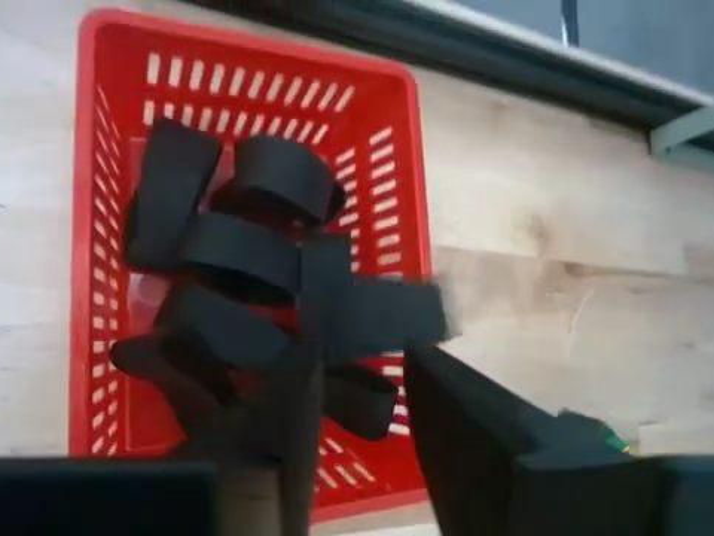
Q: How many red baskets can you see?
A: Just one
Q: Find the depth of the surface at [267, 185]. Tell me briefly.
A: About 0.160 meters.
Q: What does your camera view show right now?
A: A red plastic basket holding dark curved strips sits on a light wooden surface, with your dark gripper fingers in front of it.
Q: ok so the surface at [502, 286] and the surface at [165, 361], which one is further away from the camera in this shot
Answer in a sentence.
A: The surface at [502, 286], it's more distant.
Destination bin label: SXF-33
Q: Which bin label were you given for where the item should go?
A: The item should go to bin SXF-33.
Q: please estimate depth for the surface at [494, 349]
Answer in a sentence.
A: It's about 0.255 meters away.
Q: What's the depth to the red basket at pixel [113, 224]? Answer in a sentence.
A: It's roughly 0.160 meters from the lens.
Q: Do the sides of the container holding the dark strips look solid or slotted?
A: Slotted
